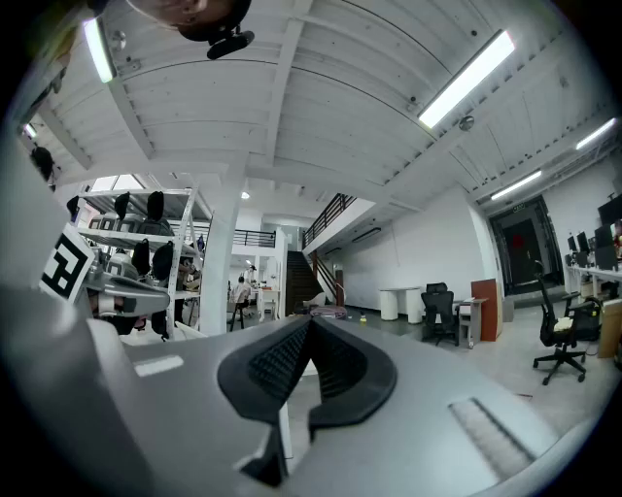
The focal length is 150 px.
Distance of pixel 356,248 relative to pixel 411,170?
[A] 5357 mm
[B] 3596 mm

B

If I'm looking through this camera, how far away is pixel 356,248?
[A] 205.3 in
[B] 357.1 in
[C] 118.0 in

A

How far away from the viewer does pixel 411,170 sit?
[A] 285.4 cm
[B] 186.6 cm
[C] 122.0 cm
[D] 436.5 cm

B

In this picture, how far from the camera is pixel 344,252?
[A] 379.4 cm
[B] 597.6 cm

B

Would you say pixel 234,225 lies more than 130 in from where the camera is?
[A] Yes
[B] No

B

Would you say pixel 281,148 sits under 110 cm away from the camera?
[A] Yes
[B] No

B

